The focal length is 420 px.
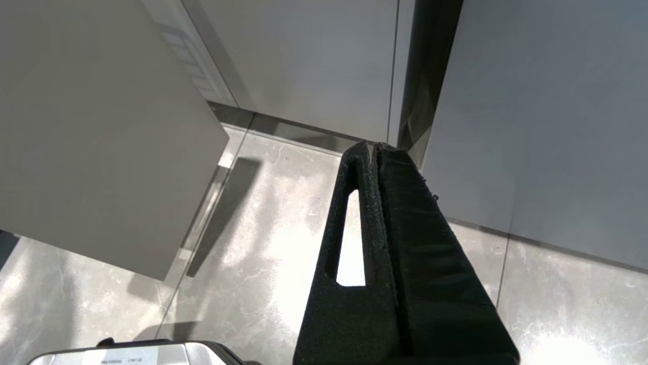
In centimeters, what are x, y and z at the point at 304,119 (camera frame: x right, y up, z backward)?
(-3.5, 12.2, -80.7)

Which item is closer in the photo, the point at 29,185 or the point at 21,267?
the point at 29,185

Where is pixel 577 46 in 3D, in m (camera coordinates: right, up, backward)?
(0.215, 0.115, -0.337)

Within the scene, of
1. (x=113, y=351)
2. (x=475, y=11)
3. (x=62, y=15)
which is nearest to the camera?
(x=475, y=11)

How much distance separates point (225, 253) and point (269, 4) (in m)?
0.499

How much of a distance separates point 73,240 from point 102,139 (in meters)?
0.128

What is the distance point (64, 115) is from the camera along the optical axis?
17.97 inches

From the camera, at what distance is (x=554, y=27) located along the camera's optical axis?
1.083 feet

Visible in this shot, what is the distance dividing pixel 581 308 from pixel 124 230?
0.819m

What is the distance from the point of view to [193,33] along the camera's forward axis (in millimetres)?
667

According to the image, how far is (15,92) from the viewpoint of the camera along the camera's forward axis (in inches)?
15.77

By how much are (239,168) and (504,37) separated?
65.7 cm

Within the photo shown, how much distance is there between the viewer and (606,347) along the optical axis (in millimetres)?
750

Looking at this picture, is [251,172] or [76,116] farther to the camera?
[251,172]

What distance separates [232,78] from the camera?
0.755 m

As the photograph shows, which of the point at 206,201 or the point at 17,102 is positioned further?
the point at 206,201

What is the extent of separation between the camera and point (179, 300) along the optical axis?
82.5cm

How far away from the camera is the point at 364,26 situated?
0.525m

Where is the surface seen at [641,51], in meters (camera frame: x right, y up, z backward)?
(0.257, 0.106, -0.318)

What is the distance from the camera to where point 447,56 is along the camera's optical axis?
1.397 ft

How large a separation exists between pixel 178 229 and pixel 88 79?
35.4 centimetres

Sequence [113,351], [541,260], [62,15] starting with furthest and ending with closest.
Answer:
[541,260]
[113,351]
[62,15]

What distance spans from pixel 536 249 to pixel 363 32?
582 millimetres
